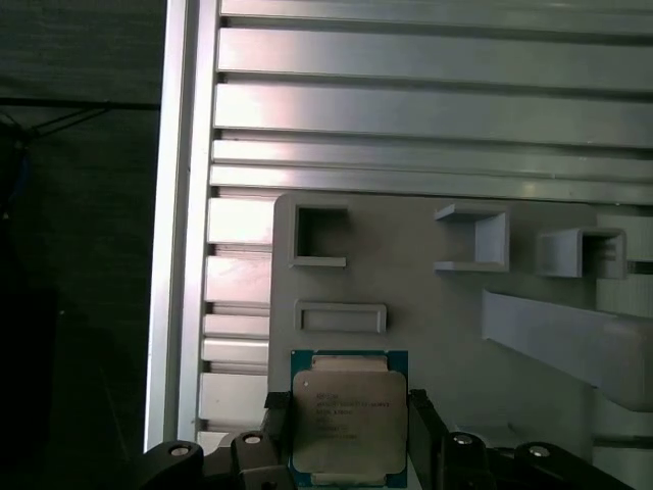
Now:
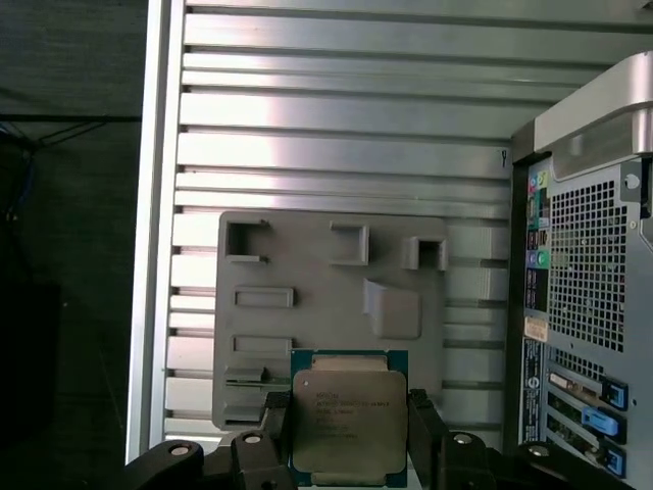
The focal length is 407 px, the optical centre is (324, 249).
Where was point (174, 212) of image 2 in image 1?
[210, 198]
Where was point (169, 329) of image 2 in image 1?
[202, 362]
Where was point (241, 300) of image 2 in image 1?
[309, 323]
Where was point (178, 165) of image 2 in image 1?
[214, 130]
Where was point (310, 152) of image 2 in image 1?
[403, 112]
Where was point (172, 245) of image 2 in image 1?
[206, 242]
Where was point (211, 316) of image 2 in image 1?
[263, 345]
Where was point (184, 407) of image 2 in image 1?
hidden
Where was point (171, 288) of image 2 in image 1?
[205, 304]
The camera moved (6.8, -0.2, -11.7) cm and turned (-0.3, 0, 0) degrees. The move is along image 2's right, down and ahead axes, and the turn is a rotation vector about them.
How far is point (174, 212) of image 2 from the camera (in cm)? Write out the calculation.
In image 1: (210, 198)
Lens distortion: small
With the camera's turn undone = (210, 198) rotated by (0.3, 0, 0) degrees = (210, 196)
Parallax in x = 210 - 174 = 36 px
Pixels from centre = 210 - 324 = -114 px
Depth = (focal length × move right - pixels from centre × move ahead) / parallax = (407 × 6.8 - (-114) × (-11.7)) / 36 = (2767.6 - 1333.8) / 36 = 1433.8 / 36 = 39.8 cm
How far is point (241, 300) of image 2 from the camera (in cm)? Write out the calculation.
In image 1: (309, 323)
Lens distortion: small
With the camera's turn undone = (309, 323) rotated by (0.3, 0, 0) degrees = (309, 321)
Parallax in x = 309 - 241 = 68 px
Pixels from centre = 309 - 324 = -15 px
Depth = (focal length × move right - pixels from centre × move ahead) / parallax = (407 × 6.8 - (-15) × (-11.7)) / 68 = (2767.6 - 175.5) / 68 = 2592.1 / 68 = 38.1 cm
